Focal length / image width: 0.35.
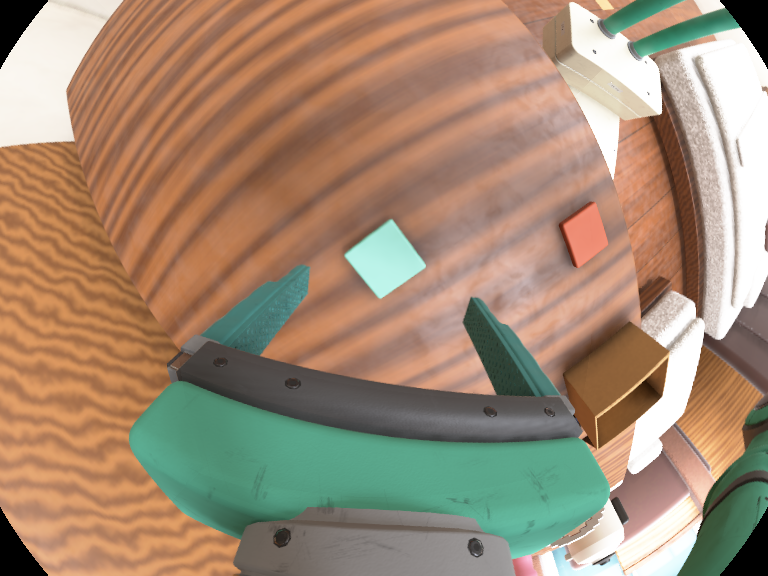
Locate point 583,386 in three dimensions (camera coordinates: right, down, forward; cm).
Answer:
(28.3, 14.0, 28.6)

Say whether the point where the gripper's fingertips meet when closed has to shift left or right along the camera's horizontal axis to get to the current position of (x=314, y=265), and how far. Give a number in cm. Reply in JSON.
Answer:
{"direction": "left", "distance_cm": 8.0}

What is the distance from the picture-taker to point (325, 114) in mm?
230

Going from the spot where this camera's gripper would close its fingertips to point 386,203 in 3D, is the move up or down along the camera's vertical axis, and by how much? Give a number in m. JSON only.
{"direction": "up", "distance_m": 0.092}

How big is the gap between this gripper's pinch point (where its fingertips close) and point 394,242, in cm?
7.5

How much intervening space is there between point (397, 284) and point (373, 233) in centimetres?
5.9

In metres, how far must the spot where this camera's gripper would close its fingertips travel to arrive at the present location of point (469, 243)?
0.121

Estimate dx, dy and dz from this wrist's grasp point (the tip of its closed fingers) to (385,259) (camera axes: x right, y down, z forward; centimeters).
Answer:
(-0.2, -3.5, 6.1)

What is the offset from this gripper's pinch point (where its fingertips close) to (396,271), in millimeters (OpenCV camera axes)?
(9, -23, 65)

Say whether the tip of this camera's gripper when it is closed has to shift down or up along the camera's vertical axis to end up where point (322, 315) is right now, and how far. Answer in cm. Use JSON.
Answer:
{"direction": "down", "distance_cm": 2.6}

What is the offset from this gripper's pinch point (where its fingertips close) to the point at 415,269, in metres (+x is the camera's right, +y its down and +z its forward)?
(0.029, -0.025, 0.064)

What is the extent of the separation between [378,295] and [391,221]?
79 millimetres

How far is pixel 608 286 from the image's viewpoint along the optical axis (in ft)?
0.924

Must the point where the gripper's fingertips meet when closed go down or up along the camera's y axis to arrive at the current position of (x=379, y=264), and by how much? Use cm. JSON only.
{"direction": "up", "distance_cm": 3.0}

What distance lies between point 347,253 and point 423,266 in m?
0.079

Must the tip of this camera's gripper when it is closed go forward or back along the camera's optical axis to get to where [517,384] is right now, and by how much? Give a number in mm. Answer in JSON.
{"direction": "back", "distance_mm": 96}

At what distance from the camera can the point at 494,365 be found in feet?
0.460

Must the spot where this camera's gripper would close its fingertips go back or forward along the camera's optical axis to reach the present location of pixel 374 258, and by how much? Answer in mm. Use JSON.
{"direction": "forward", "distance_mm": 61}

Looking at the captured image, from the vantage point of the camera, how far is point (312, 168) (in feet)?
0.820

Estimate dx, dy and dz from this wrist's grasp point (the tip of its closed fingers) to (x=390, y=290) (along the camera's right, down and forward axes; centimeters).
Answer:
(0.3, -0.3, 7.3)
